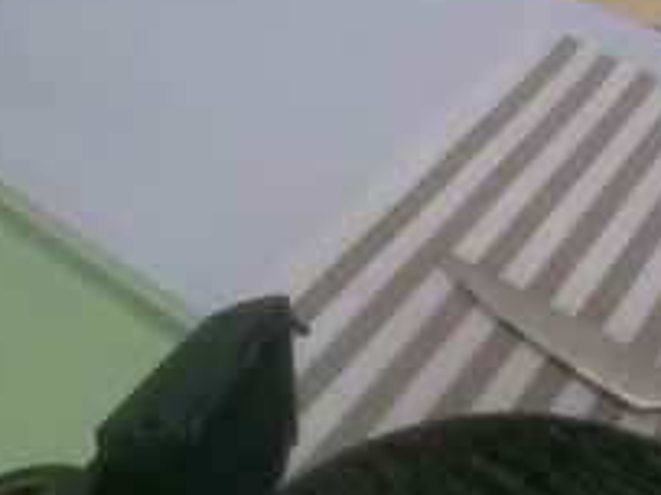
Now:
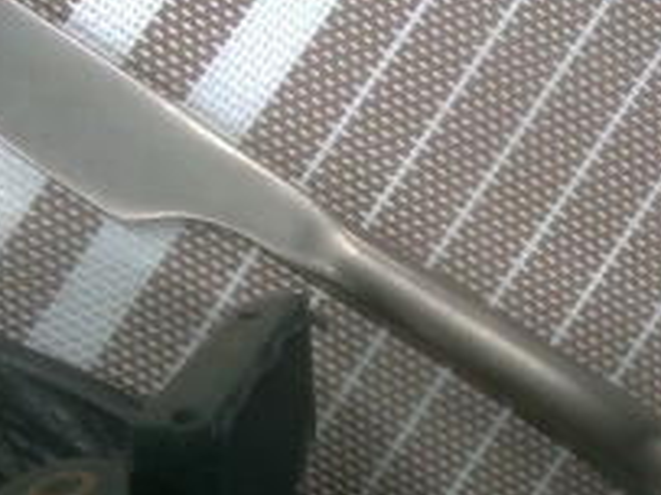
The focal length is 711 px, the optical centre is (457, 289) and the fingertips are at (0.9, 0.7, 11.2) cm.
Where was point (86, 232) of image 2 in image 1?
[617, 418]
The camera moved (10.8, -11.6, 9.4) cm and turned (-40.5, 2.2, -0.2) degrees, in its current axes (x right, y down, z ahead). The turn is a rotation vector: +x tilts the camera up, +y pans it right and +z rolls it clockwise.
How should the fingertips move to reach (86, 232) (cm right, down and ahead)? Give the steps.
Same point in image 1: (617, 418)
Lens distortion: small
Corrected for the turn = (617, 418) rotated by (40.5, -2.2, 0.2) degrees = (608, -123)
Parallax in x = 608 - 86 = 522 px
Pixels from centre = 608 - 457 = 151 px
Depth = (focal length * move right - pixels from centre * move ahead) / parallax = (711 * 10.8 - 151 * 9.4) / 522 = (7678.8 - 1419.4) / 522 = 6259.4 / 522 = 12.0 cm
Right of the camera = (x - centre x) * depth / focal length = (86 - 457) * 12.0 / 711 = -6.3 cm
Down from the camera = (y - centre y) * depth / focal length = (232 - 289) * 12.0 / 711 = -1.0 cm
Offset = (right, down, depth) - fingertips = (-6.3, -1.0, 12.0) - (0.9, 0.7, 11.2) = (-7.2, -1.7, 0.8) cm
Between the fingers? no
